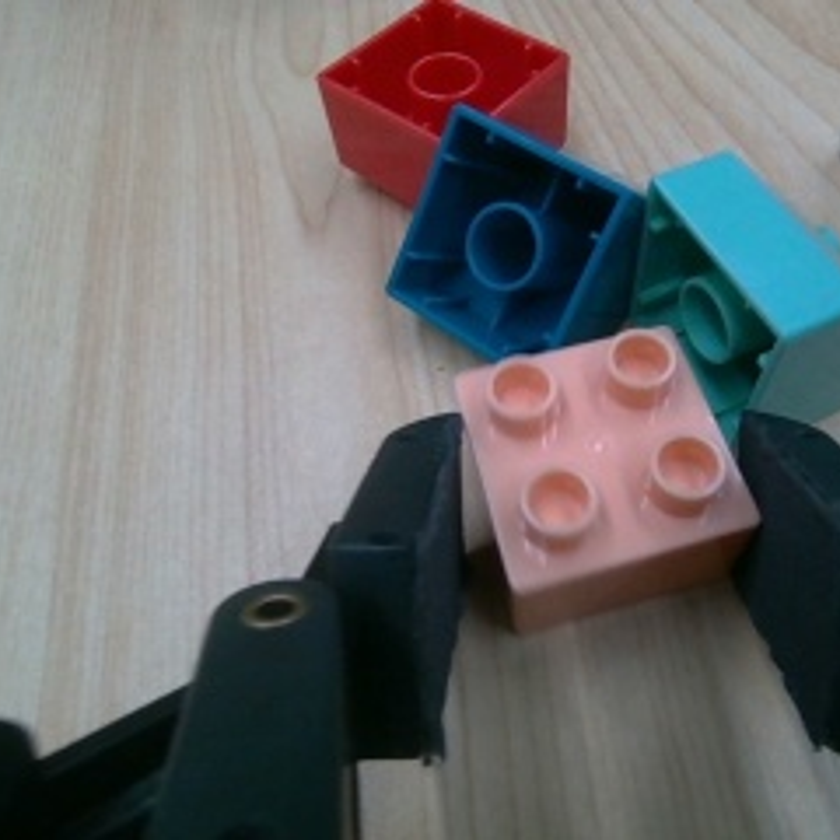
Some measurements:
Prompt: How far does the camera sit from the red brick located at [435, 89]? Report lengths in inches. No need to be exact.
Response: 5 in

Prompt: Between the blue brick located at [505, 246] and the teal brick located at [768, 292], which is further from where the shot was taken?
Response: the blue brick

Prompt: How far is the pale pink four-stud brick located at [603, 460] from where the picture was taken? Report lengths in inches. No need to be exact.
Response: 3 in

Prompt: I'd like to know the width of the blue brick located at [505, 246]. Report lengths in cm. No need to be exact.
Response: 3 cm

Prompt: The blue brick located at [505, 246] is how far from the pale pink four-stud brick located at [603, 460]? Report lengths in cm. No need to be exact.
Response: 5 cm

